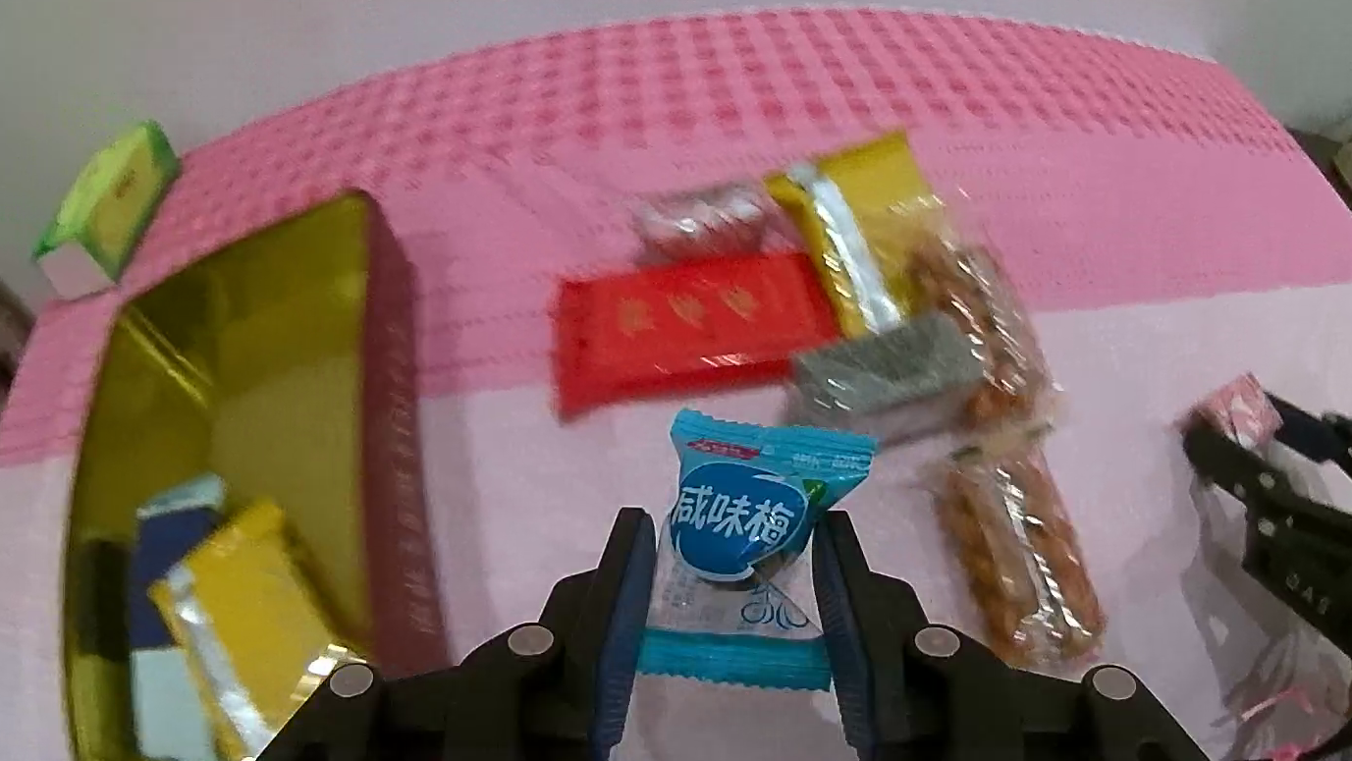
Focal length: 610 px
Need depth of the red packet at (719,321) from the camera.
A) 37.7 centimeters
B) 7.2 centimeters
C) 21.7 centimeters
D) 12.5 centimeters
C
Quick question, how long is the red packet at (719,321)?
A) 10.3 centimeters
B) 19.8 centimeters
A
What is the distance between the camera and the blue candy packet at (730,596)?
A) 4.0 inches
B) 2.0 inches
A
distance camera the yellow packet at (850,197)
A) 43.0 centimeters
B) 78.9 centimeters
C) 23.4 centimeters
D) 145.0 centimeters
C
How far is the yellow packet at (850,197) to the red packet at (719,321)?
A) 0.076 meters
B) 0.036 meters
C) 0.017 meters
A
